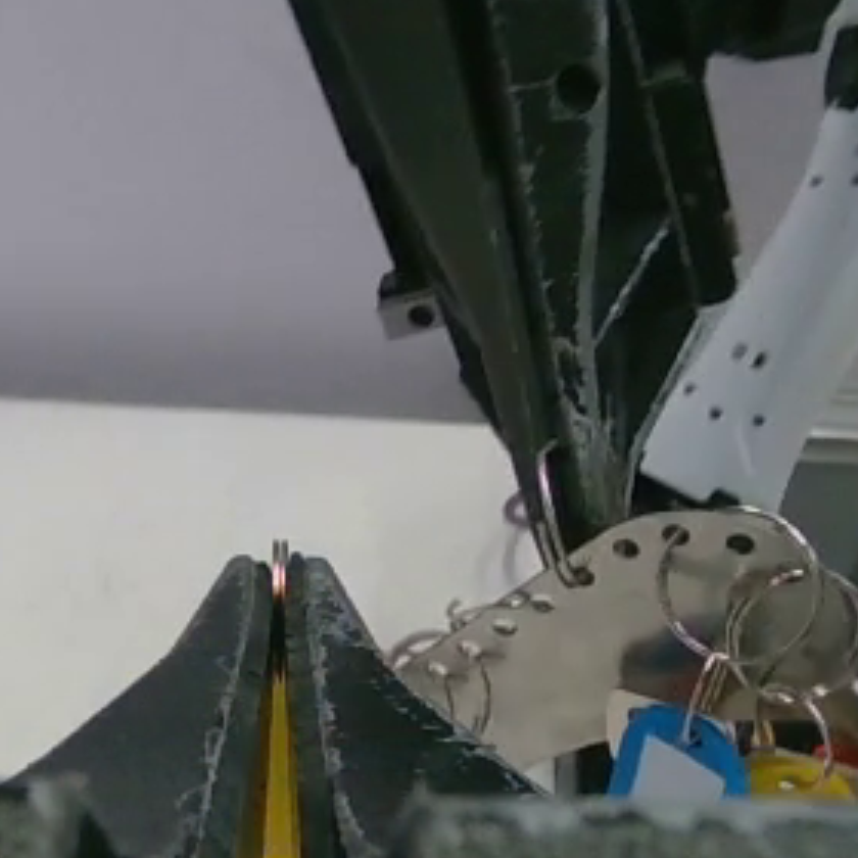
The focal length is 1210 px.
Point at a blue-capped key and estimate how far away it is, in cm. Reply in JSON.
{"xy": [675, 755], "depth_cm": 18.4}
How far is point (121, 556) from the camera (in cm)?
73.2
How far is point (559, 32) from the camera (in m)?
0.207
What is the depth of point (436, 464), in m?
0.785
